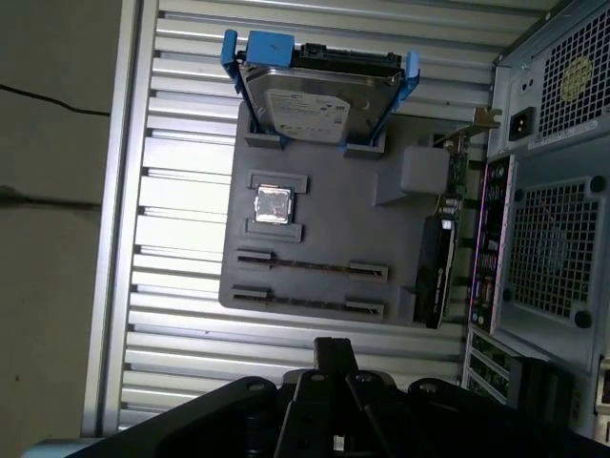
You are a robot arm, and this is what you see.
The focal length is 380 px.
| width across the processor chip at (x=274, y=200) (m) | 0.036 |
